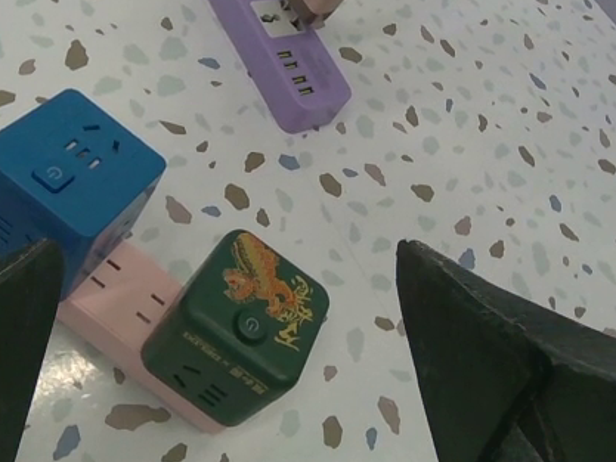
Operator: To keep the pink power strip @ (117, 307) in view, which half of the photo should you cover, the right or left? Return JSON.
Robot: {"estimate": "right"}
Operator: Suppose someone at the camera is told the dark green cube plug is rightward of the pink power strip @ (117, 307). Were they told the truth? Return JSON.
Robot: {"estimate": "yes"}
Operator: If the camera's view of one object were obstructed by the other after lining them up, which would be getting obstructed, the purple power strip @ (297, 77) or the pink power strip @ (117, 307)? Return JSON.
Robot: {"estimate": "the purple power strip"}
